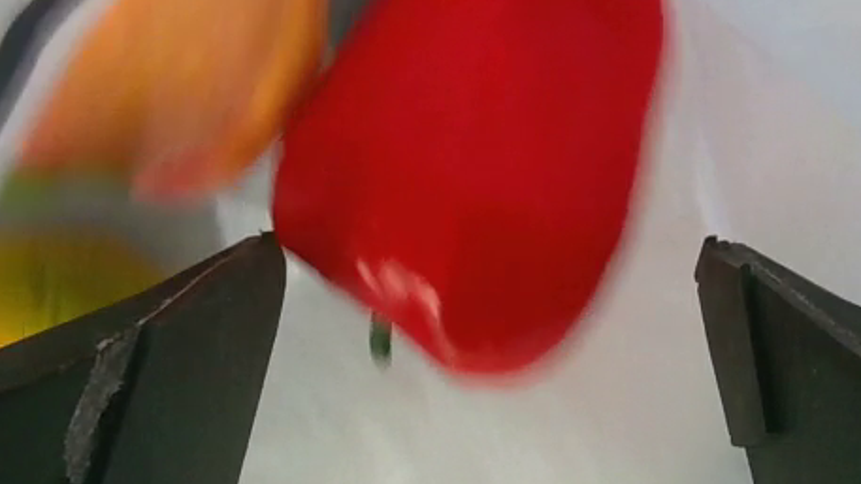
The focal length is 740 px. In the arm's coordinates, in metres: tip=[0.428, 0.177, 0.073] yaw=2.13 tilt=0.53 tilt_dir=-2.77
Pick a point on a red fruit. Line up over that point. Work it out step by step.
Red fruit: at (456, 179)
Spot straight below the gripper: (493, 259)
Error right in the picture ~ -0.007 m
Error up in the picture ~ 0.016 m
Picture right, in the arm's axes = (cos(yaw), sin(yaw)) = (cos(2.13), sin(2.13)) = (-0.531, 0.848)
Picture up, in the arm's axes = (-sin(yaw), cos(yaw)) = (-0.848, -0.531)
Move = error right * picture right + error up * picture up = -0.007 * (-0.531, 0.848) + 0.016 * (-0.848, -0.531) = (-0.010, -0.014) m
Target = tip + move = (0.428, 0.177) + (-0.010, -0.014) = (0.418, 0.163) m
Distance to move = sqrt((-0.010)**2 + (-0.014)**2) = 0.017 m
Lined up before the move (within 0.02 m)? 0.017 < 0.02, so yes
